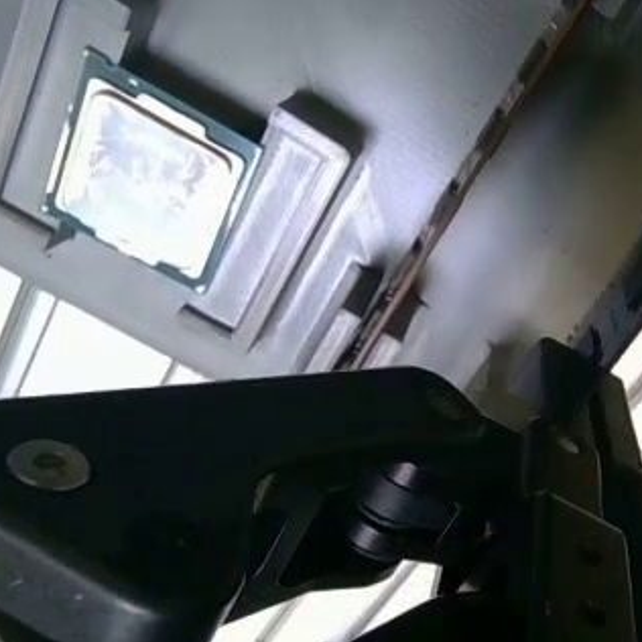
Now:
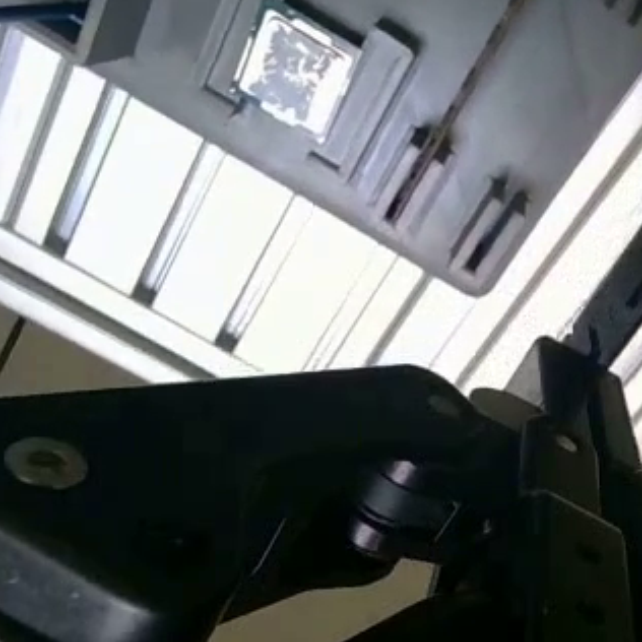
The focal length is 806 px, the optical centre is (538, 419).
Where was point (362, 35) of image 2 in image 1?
[262, 121]
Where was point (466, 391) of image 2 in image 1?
hidden
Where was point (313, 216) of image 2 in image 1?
hidden
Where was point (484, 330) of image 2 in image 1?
hidden
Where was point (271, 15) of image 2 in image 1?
[96, 87]
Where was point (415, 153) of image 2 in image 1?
[355, 322]
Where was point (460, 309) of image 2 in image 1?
hidden
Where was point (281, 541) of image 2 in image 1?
on the gripper
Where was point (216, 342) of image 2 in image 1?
hidden
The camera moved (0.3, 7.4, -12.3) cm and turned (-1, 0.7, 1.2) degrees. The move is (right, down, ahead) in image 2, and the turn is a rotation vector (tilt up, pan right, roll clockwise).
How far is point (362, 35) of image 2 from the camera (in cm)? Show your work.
Same point in image 1: (262, 121)
Lens distortion: small
Corrected for the turn = (262, 121) rotated by (1, -0.7, -1.2) degrees = (243, 110)
Shift in x = 243 - 362 = -119 px
Pixels from centre = 243 - 538 = -295 px
Depth = (focal length · move right - pixels from centre · move ahead) / shift = (806 · 0.3 - (-295) · (-12.3)) / (-119) = (241.8 - 3628.5) / (-119) = -3386.7 / (-119) = 28.5 cm
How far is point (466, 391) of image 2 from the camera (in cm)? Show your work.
Same point in image 1: hidden, so can't triangulate
Estimated depth ≈ 37.9 cm
